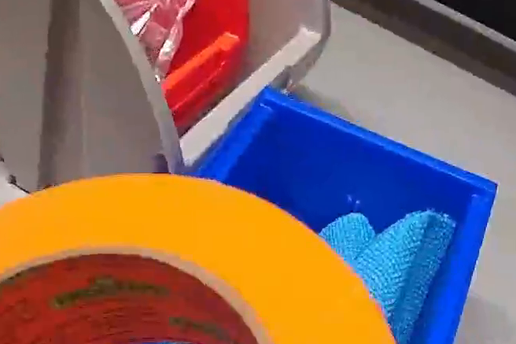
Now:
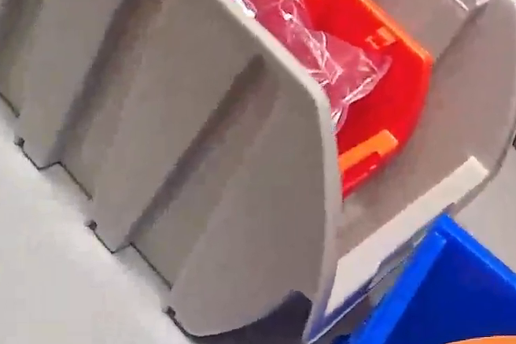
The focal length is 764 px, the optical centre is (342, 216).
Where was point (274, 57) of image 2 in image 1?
out of view
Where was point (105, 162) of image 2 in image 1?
out of view
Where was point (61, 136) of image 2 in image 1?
out of view
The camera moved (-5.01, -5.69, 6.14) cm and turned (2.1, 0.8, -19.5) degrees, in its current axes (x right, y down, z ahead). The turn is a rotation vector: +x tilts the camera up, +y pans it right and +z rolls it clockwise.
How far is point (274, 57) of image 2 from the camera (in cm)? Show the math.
Same point in image 1: out of view, so can't triangulate
Depth by eye ≈ 19.1 cm
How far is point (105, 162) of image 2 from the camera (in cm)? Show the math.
Same point in image 1: out of view, so can't triangulate
Depth by eye ≈ 26.2 cm
